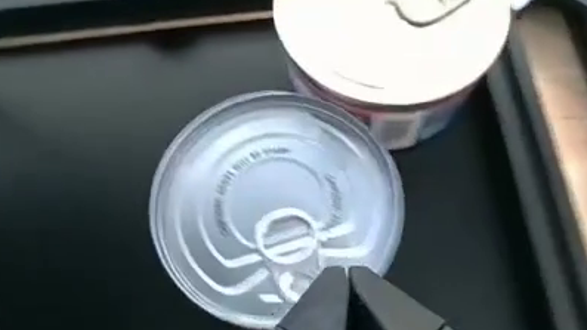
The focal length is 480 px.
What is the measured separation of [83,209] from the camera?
0.200m

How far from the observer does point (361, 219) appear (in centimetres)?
15.5

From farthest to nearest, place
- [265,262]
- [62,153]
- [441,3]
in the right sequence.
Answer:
1. [62,153]
2. [441,3]
3. [265,262]

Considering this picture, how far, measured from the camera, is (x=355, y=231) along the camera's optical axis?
0.154 metres

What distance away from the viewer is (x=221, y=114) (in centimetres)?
17.0

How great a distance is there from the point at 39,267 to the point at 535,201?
0.655ft

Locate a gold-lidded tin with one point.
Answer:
(392, 18)

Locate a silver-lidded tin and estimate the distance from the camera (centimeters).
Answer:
[275,210], 15.7 centimeters

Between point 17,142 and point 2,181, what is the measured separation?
1.9 cm

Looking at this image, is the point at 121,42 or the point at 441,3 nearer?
the point at 441,3

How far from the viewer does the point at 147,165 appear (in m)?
0.208

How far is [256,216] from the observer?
158 mm

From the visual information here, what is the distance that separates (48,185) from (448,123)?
17.5cm

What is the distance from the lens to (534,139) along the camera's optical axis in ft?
0.645

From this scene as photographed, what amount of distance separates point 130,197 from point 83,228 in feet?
0.074

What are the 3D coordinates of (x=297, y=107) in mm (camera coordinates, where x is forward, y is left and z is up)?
(171, -2, 20)

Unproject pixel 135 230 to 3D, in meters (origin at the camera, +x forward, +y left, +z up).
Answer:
(0.195, 0.065, -0.027)

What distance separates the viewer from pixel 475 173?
20.1cm
